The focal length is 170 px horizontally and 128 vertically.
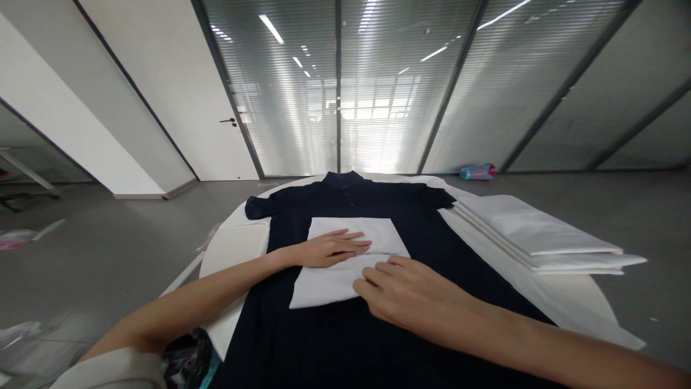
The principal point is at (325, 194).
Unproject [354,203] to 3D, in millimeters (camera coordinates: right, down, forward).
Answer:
(90, 36, 530)

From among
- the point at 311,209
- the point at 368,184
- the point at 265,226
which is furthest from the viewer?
the point at 368,184

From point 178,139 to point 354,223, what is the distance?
9.055ft

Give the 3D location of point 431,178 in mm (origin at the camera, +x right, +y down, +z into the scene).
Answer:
(381, -76, 616)

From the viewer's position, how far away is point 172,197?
7.148ft

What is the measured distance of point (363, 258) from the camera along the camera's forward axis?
1.076ft

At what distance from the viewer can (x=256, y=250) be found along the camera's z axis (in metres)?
0.384

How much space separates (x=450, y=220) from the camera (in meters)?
0.440

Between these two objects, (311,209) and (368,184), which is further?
(368,184)

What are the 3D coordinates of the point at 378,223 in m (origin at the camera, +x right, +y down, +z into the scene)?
(0.132, 0.096, 0.423)

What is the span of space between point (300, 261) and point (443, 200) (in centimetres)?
48.0

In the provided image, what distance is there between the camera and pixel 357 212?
48.7 cm

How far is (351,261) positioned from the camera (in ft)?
1.053

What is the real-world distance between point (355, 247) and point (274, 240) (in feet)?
0.632

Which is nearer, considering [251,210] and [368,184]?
[251,210]

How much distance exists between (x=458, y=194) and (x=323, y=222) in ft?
1.573

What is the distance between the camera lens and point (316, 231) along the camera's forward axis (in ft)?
1.340

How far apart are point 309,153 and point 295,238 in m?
4.579

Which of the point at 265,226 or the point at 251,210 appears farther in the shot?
the point at 251,210

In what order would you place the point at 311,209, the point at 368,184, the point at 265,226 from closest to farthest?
1. the point at 265,226
2. the point at 311,209
3. the point at 368,184

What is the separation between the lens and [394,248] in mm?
352

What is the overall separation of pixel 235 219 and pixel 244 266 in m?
0.261

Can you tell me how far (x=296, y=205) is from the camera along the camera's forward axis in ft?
1.753
